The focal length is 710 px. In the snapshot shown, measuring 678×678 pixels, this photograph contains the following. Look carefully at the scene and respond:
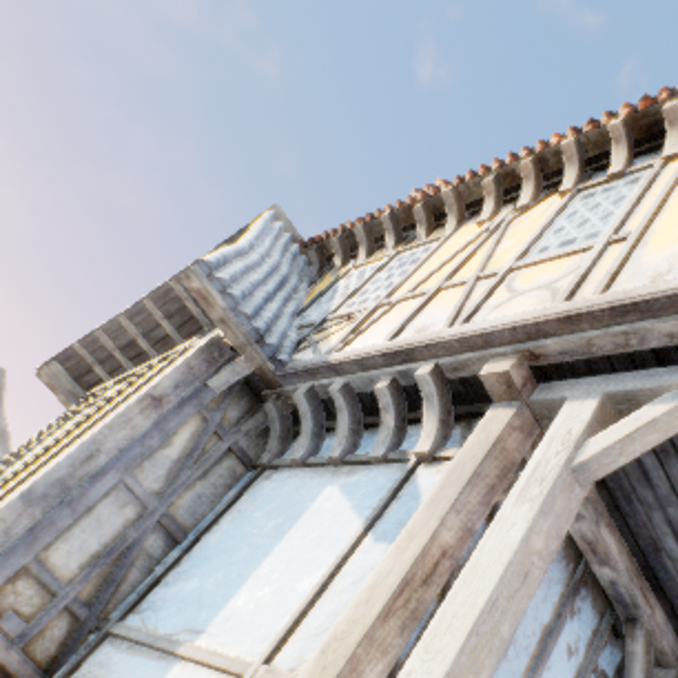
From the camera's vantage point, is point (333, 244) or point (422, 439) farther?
point (333, 244)

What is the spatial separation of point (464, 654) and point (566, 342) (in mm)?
2035

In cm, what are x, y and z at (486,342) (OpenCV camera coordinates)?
(103, 2, 477)

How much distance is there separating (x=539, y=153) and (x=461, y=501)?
428cm

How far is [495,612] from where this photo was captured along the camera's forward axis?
3175 millimetres

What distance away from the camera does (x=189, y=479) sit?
635 cm

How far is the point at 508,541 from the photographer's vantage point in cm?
342

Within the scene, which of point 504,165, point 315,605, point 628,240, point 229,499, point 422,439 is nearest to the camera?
point 315,605

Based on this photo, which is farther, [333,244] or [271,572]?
[333,244]

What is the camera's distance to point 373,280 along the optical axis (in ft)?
25.7

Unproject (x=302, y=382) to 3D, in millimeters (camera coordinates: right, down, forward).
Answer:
(-295, 391, 6467)

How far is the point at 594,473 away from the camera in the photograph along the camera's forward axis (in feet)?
12.2

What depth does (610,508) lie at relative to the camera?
195 inches

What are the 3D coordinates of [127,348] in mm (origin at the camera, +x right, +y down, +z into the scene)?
(-2864, 146, 10324)

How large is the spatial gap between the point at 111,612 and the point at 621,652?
4.07 m

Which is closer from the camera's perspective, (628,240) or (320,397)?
(628,240)

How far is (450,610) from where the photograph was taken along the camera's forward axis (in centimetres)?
325

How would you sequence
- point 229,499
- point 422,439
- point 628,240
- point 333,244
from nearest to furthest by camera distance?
point 628,240
point 422,439
point 229,499
point 333,244

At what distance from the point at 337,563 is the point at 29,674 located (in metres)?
2.56

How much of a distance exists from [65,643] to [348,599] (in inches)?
104

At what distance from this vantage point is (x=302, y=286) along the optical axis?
908 cm

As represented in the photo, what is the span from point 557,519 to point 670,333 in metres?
1.22

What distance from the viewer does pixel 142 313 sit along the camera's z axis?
33.6ft
